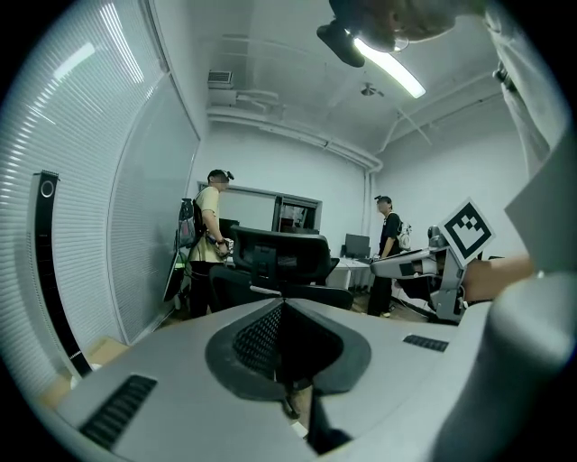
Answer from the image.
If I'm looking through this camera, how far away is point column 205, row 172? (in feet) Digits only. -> 6.5
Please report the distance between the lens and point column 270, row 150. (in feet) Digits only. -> 7.4
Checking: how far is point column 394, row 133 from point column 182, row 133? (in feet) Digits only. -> 12.5
